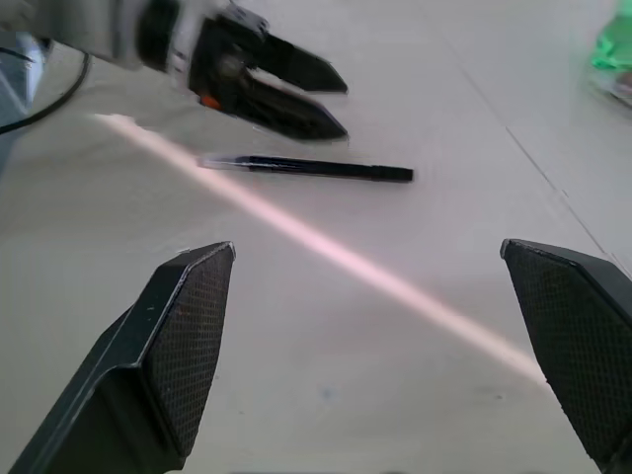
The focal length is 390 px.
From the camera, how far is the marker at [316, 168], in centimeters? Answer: approx. 28.7 cm
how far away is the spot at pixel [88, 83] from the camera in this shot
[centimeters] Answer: approx. 34.2 cm
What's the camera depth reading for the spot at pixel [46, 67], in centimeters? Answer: approx. 35.3 cm
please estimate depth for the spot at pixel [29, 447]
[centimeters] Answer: approx. 5.0 cm
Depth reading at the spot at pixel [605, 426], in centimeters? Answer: approx. 6.5 cm
